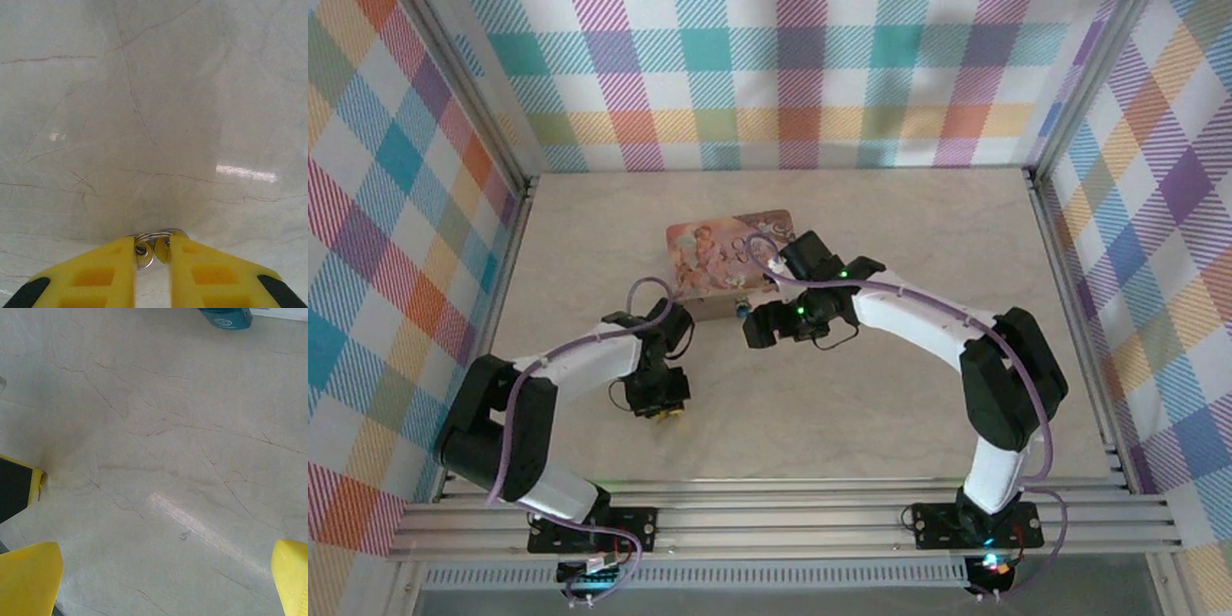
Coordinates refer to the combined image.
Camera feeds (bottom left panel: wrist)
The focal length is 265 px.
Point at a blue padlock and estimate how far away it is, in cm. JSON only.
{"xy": [224, 312], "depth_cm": 13.3}
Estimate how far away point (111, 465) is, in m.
0.227
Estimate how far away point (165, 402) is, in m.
0.196
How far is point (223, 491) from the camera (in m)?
0.182
